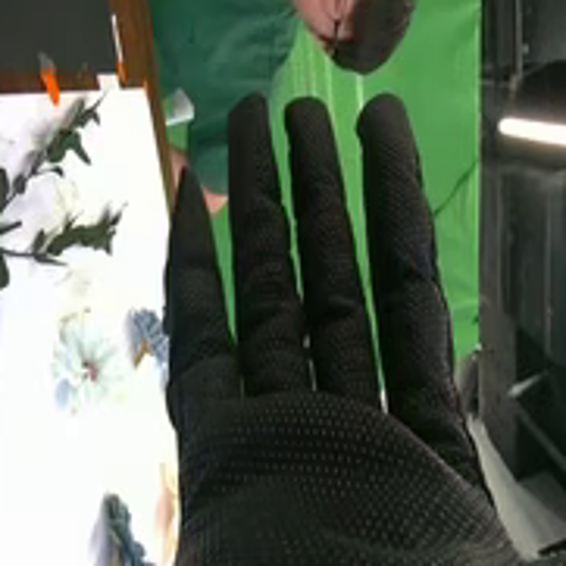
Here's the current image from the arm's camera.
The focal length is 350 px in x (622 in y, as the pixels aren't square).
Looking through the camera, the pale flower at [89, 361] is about ten inches away.
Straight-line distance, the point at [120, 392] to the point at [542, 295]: ninety-six inches.
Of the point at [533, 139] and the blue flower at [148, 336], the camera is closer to the blue flower at [148, 336].
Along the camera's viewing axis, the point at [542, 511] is one hundred four inches out.
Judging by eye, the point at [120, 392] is eleven inches from the camera.
